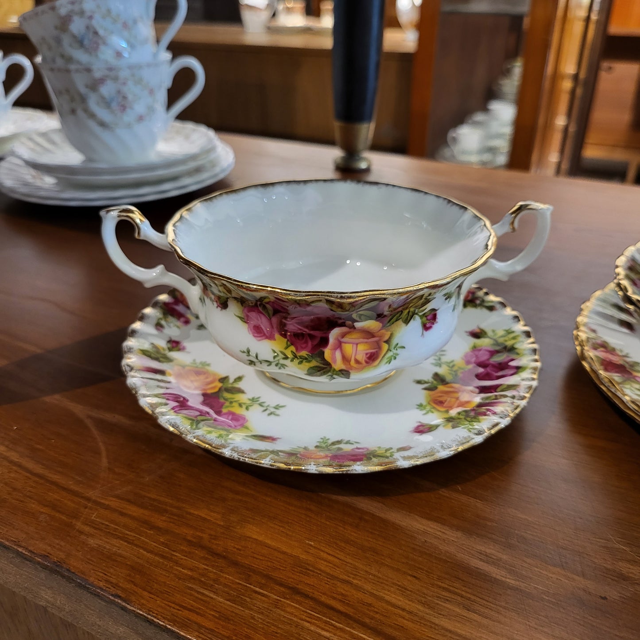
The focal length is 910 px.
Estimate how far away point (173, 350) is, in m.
0.364
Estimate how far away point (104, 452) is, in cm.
32.0
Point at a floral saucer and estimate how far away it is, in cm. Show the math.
Location: (333, 421)
Opposite edges: (132, 389), (529, 395)
Span in pixels = √((529 - 132)² + (395 - 389)²) = 397 px
Real span ≈ 14.7 cm
Depth = focal length × real span / span in pixels = 910 × 14.7 / 397 = 33.7 cm
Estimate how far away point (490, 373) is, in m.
0.348
